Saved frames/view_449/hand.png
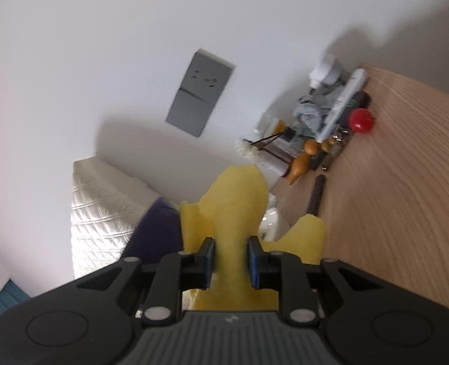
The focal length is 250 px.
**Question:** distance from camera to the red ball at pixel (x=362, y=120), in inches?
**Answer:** Estimated at 10.3 inches.

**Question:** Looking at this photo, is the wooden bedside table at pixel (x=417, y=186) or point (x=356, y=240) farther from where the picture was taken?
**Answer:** It's point (x=356, y=240).

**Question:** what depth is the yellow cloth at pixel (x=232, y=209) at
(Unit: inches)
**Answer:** Approximately 5.9 inches.

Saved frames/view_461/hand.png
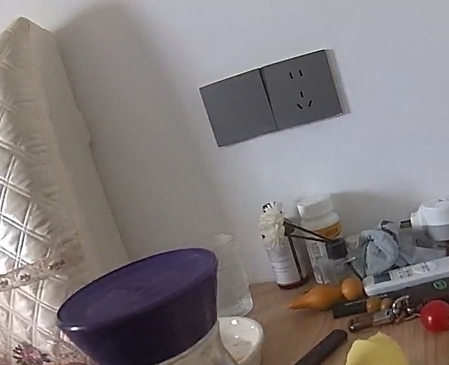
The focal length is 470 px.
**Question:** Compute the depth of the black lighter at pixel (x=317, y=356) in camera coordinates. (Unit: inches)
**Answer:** Approximately 16.2 inches.

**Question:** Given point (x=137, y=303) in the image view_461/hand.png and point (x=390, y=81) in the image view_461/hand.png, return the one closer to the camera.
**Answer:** Point (x=137, y=303) in the image view_461/hand.png is closest.

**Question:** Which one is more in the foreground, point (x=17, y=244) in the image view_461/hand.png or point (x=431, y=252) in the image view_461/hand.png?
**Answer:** Point (x=431, y=252) in the image view_461/hand.png.

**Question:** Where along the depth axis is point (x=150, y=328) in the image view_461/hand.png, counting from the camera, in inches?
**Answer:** It's about 8.9 inches away.

